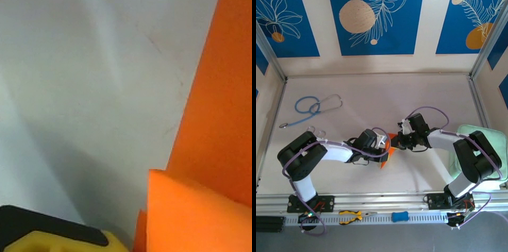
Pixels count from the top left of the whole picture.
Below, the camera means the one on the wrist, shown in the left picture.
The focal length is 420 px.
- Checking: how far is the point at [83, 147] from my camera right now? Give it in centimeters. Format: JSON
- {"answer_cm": 16.9}
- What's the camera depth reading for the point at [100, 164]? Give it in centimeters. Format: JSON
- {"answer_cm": 16.2}
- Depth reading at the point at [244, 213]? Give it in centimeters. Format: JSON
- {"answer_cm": 11.2}
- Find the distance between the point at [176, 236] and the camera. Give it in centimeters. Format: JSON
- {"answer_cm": 13.2}
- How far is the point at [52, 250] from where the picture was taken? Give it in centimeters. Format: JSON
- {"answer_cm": 13.2}
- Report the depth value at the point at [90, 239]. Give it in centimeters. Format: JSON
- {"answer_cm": 13.9}
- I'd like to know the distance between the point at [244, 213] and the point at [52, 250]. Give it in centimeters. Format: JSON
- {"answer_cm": 6.1}
